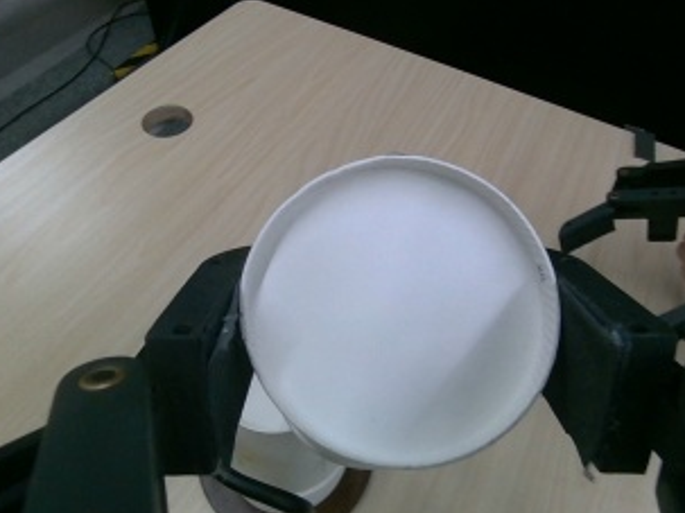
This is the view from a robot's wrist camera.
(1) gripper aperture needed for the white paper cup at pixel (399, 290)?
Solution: 5.3 cm.
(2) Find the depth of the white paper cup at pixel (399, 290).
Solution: 8.5 cm.
